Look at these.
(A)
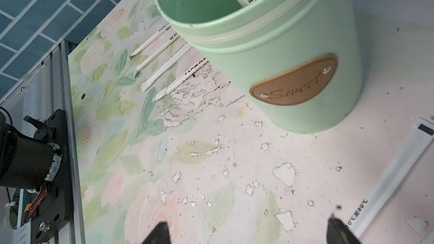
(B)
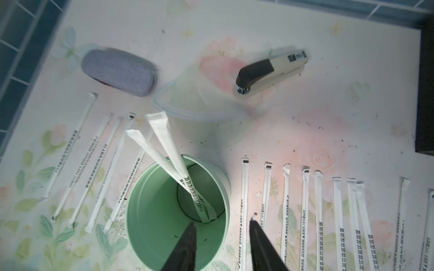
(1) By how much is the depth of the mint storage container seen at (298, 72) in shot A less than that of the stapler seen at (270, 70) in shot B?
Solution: 130 millimeters
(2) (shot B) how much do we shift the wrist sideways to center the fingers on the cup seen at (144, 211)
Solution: left 90 millimeters
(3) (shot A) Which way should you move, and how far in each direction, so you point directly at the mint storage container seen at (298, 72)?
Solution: right 33 millimeters; up 29 millimeters
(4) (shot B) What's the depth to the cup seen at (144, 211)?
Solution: 182 millimeters
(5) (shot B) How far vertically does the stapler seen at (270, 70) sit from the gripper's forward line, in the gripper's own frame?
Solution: up 70 millimeters
